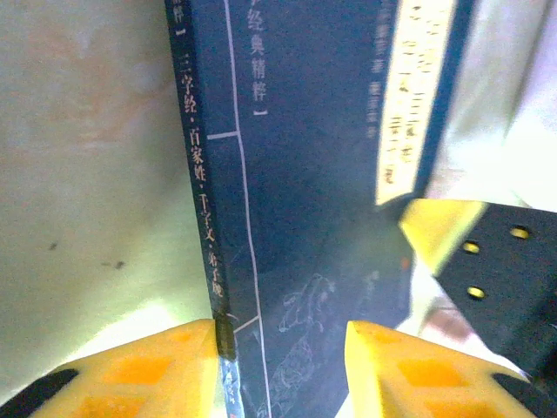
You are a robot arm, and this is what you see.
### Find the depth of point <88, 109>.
About 0.08 meters

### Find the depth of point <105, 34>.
About 0.08 meters

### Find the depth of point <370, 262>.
About 0.15 meters

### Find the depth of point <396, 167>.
About 0.14 meters

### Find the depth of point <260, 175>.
About 0.09 meters

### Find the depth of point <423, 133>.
About 0.15 meters

